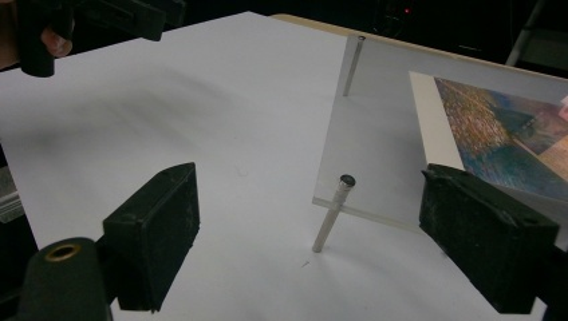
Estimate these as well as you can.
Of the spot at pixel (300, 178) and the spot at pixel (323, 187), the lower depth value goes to the spot at pixel (323, 187).
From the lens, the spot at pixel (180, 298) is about 7 in away.
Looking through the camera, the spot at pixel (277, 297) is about 7 in away.
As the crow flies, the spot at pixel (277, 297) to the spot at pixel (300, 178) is 4 in.
